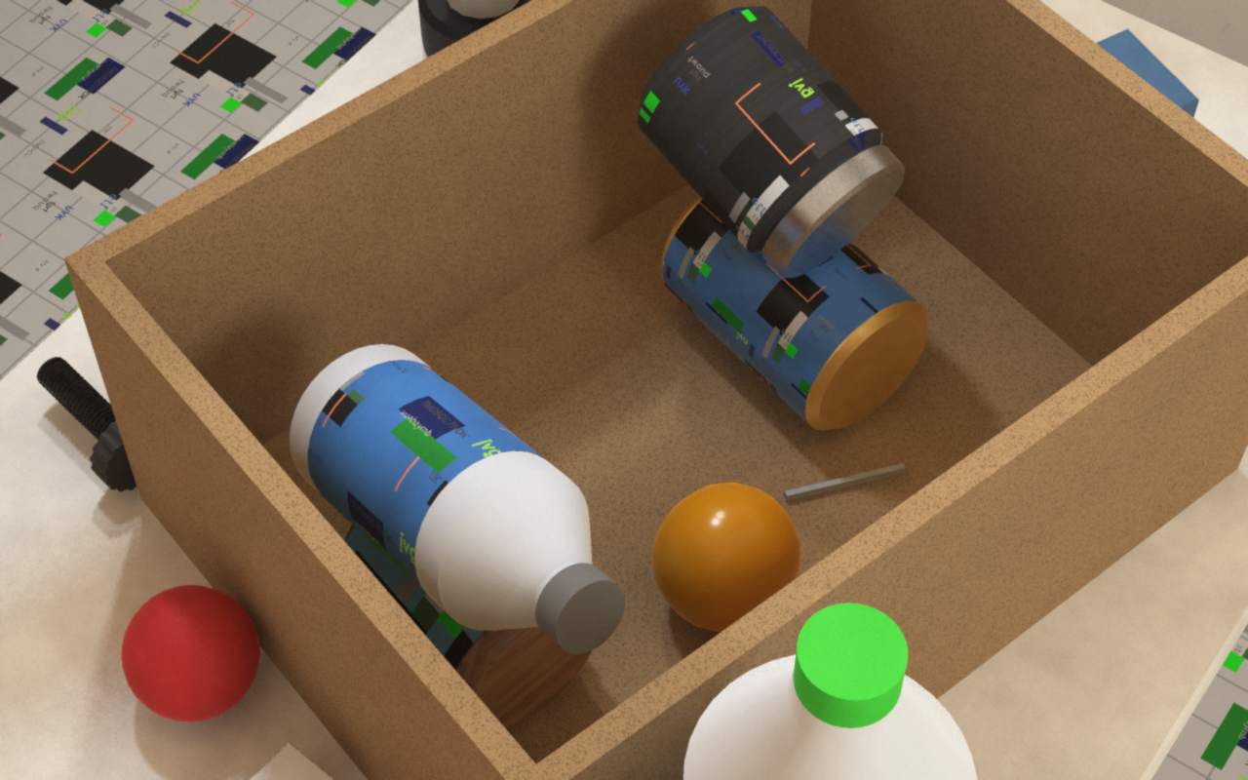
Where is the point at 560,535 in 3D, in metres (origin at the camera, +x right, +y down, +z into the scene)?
(-0.023, 0.052, 0.790)

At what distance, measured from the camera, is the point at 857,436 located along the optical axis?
3.318 ft

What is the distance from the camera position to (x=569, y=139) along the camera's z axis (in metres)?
1.009

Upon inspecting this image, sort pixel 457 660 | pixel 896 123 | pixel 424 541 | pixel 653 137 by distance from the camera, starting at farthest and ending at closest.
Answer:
pixel 896 123, pixel 653 137, pixel 457 660, pixel 424 541

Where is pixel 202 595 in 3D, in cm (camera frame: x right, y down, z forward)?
(-17.4, 8.4, 90.4)

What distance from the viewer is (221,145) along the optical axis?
2176 millimetres

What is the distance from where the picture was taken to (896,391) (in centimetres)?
102.6

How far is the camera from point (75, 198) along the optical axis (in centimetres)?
213.5

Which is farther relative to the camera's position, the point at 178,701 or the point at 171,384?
the point at 178,701

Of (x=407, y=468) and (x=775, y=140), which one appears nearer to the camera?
(x=407, y=468)

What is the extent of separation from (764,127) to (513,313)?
191mm

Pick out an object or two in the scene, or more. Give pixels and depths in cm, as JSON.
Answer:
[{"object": "bottle", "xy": [453, 498], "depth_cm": 79.5}, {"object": "jar", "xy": [768, 139], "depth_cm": 91.7}]

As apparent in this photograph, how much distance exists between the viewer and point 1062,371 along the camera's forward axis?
103.3 centimetres

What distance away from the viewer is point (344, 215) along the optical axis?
3.073ft

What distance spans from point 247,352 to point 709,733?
0.376m

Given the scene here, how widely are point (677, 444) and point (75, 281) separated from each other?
28.9 centimetres

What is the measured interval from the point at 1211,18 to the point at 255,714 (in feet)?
3.089

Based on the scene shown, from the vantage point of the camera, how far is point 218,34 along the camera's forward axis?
2268mm
